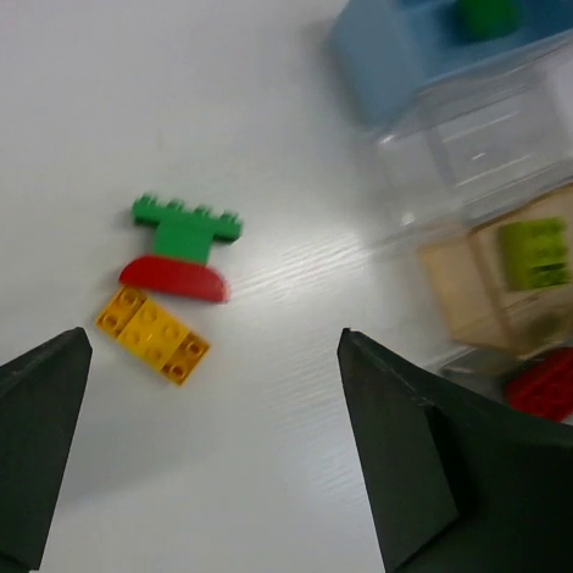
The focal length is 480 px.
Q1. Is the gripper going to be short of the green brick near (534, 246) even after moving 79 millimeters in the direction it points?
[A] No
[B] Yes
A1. [B]

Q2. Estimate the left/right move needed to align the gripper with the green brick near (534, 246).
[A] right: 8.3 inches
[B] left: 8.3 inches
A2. [A]

